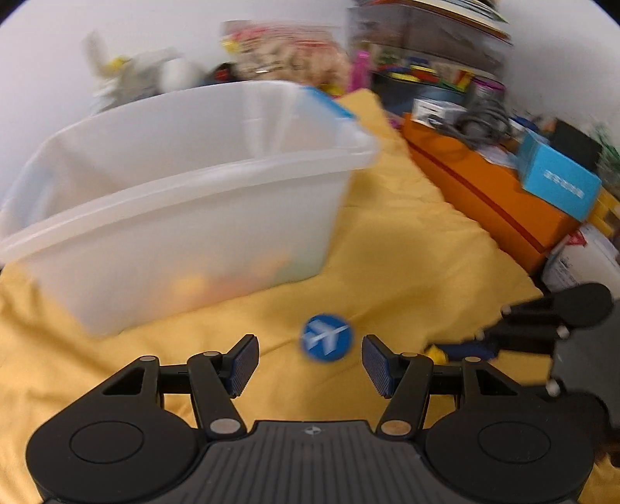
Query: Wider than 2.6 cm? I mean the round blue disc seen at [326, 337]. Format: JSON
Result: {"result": true}
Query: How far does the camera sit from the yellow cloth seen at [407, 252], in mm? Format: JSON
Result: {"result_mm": 283}
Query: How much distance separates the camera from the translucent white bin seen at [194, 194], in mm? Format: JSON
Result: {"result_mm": 126}
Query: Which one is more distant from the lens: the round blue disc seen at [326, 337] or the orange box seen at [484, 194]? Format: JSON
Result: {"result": "orange box"}
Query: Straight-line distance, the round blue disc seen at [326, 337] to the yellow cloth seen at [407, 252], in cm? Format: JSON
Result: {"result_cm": 13.7}
